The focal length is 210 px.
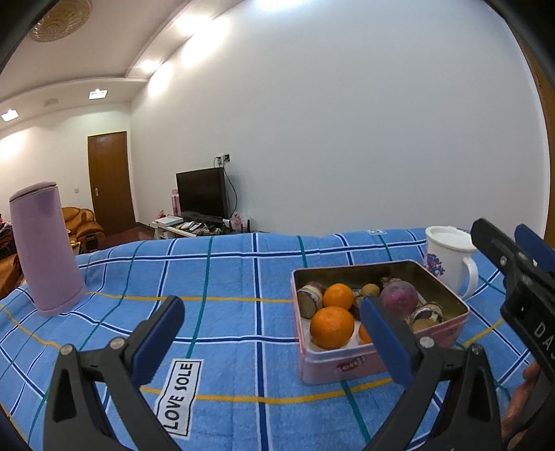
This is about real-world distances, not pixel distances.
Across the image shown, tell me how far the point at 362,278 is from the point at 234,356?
21.1 centimetres

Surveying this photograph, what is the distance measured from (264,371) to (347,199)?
1.235 m

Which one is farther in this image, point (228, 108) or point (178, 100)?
point (178, 100)

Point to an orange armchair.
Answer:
(80, 222)

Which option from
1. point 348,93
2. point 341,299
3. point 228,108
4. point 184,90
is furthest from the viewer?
point 184,90

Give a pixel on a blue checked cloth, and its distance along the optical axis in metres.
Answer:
[222,277], 0.322 metres

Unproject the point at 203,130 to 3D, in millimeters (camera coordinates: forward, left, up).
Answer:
(1898, 700, 1095)

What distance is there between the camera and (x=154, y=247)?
1.188ft

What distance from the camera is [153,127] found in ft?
8.550

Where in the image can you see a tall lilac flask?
(45, 249)

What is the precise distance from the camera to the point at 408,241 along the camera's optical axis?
347 millimetres

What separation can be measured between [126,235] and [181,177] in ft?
7.981

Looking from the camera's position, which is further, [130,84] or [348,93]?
[130,84]

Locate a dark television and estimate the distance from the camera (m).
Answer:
[203,191], 1.886 m

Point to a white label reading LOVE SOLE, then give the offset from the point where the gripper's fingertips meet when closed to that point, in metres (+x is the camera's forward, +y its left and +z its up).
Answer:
(180, 395), offset (0.012, 0.084, -0.112)

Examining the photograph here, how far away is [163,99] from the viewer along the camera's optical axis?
2.257m

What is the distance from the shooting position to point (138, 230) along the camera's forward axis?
368.4 cm

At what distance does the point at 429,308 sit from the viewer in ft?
0.592

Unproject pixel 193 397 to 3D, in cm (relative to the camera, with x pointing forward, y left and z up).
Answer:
(14.2, 7.0, -14.5)

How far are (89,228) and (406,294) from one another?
3.684 meters

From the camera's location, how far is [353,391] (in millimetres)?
145

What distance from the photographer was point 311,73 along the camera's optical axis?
110.4 centimetres
